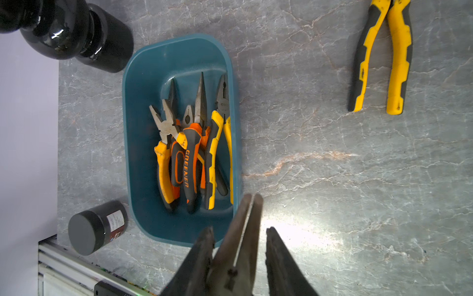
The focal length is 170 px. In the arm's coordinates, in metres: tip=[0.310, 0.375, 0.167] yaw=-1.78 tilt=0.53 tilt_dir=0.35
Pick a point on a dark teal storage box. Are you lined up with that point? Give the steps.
Dark teal storage box: pixel (178, 58)
Going straight down, the gripper lands at: (238, 238)
Error right in the picture: about -0.128 m
Error up in the picture: about 0.163 m
Picture right, in the arm's axes = (cos(yaw), sin(yaw)) = (cos(-1.78), sin(-1.78)) = (-0.208, -0.978)
Picture up, in the arm's axes = (-sin(yaw), cos(yaw)) = (0.978, -0.208)
Move = error right * picture right + error up * picture up = -0.128 * (-0.208, -0.978) + 0.163 * (0.978, -0.208) = (0.186, 0.091) m
Target = tip + move = (0.310, 0.375) + (0.186, 0.091) = (0.496, 0.466) m
Length of the move = sqrt(0.186^2 + 0.091^2) = 0.207 m
Lined up (within 0.02 m)? 0.207 >= 0.02, so no
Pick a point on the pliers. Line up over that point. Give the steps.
Pliers: pixel (403, 27)
Going straight down, the gripper lands at: (238, 238)
Error right in the picture: about 0.144 m
Error up in the picture: about 0.169 m
Picture right, in the arm's axes = (cos(yaw), sin(yaw)) = (cos(-1.78), sin(-1.78)) = (-0.208, -0.978)
Picture up, in the arm's axes = (-sin(yaw), cos(yaw)) = (0.978, -0.208)
Move = error right * picture right + error up * picture up = 0.144 * (-0.208, -0.978) + 0.169 * (0.978, -0.208) = (0.135, -0.176) m
Target = tip + move = (0.310, 0.375) + (0.135, -0.176) = (0.445, 0.199) m
Length of the move = sqrt(0.135^2 + (-0.176)^2) = 0.222 m
Lined up already (within 0.02 m)? 0.222 >= 0.02, so no
